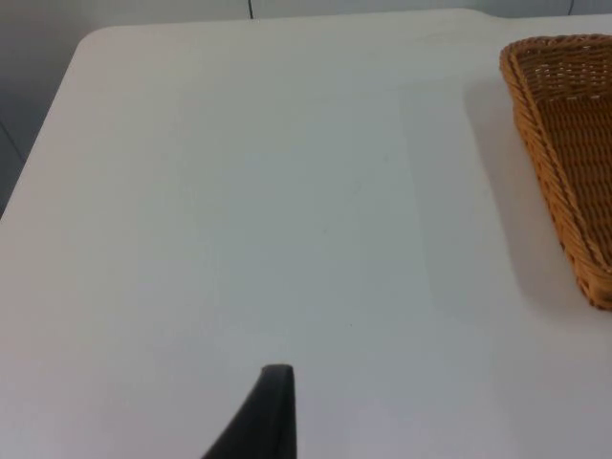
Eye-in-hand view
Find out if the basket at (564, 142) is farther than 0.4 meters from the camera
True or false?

true

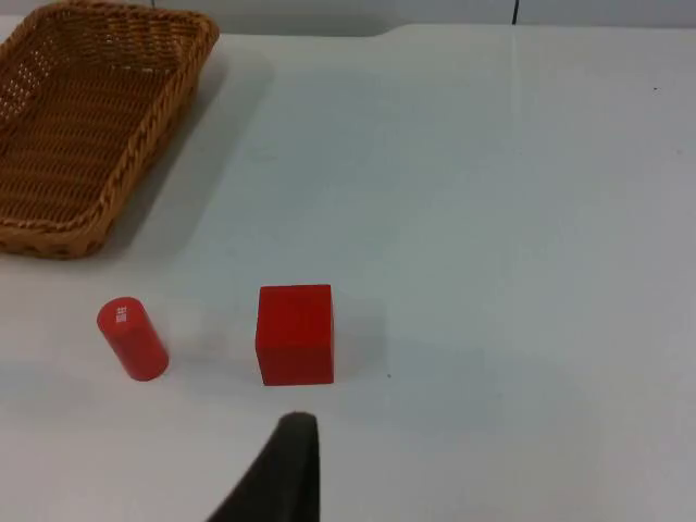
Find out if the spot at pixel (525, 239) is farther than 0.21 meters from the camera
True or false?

true

